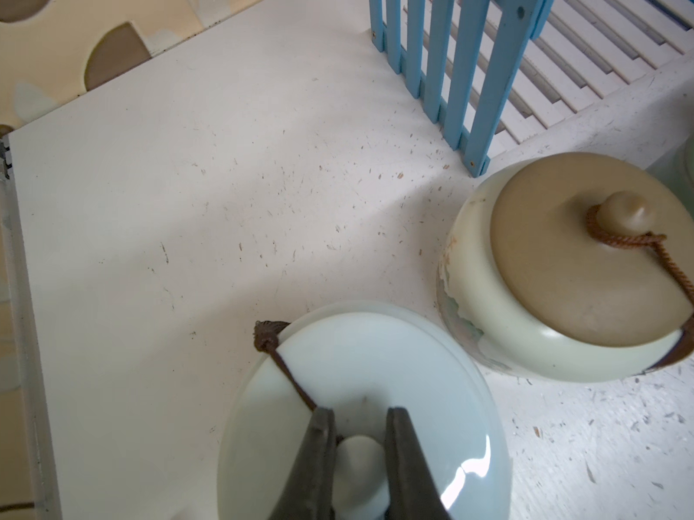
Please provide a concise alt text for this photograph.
A gripper is positioned over the knob of a pale lid on a white surface, with another lidded jar nearby.
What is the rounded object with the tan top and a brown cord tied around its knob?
It is a lidded jar that appears to be ceramic.
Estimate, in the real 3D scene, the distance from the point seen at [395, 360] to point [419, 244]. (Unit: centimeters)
17.0cm
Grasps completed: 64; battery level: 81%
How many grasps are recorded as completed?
A total of 64 grasps are recorded as completed.
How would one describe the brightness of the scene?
Moderately bright, with soft lighting
